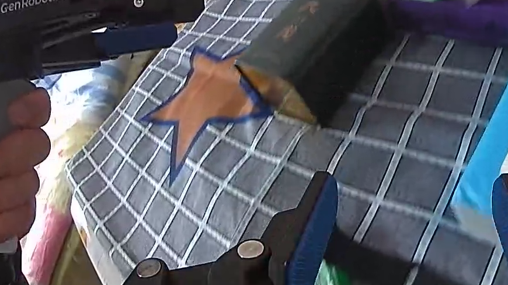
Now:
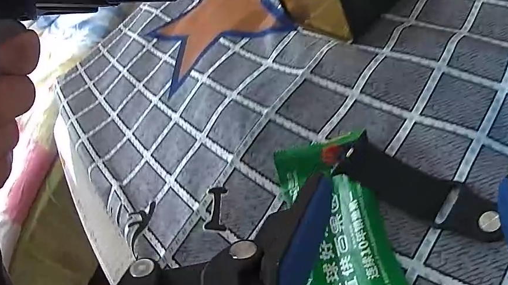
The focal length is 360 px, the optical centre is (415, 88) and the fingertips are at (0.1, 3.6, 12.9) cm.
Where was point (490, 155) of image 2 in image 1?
[444, 234]
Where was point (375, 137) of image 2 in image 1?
[344, 223]
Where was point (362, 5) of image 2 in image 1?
[327, 90]
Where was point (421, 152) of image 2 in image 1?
[385, 235]
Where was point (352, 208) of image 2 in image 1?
out of view
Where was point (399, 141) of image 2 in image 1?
[366, 226]
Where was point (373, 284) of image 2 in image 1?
out of view
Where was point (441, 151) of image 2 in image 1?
[401, 233]
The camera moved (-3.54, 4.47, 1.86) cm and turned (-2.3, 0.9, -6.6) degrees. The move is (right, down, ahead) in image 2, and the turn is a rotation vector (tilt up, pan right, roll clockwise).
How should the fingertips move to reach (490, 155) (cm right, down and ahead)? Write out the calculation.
Same point in image 1: (444, 234)
Lens distortion: small
Without the rotation = (444, 234) rotated by (2.3, -0.9, 6.6) degrees = (422, 219)
Parallax in x = 422 - 490 = -68 px
Pixels from centre = 422 - 415 = 7 px
Depth = (focal length * move right - pixels from centre * move ahead) / parallax = (360 * (-3.54) - 7 * 1.86) / (-68) = (-1274.4 - 13.02) / (-68) = -1287.42 / (-68) = 18.9 cm
Right of the camera = (x - centre x) * depth / focal length = (490 - 415) * 18.9 / 360 = 3.9 cm
Down from the camera = (y - centre y) * depth / focal length = (155 - 88) * 18.9 / 360 = 3.5 cm
Offset = (right, down, depth) - fingertips = (3.9, 3.5, 18.9) - (0.1, 3.6, 12.9) = (3.8, -0.1, 6.0) cm
Is that point where the fingertips would close? no
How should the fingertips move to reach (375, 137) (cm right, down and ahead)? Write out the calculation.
Same point in image 1: (344, 223)
Lens distortion: too large to triangulate
Depth by eye: about 20.7 cm
Right of the camera = (x - centre x) * depth / focal length = (375 - 415) * 20.7 / 360 = -2.3 cm
Down from the camera = (y - centre y) * depth / focal length = (137 - 88) * 20.7 / 360 = 2.8 cm
Offset = (right, down, depth) - fingertips = (-2.3, 2.8, 20.7) - (0.1, 3.6, 12.9) = (-2.4, -0.8, 7.8) cm
Is that point where the fingertips would close? no
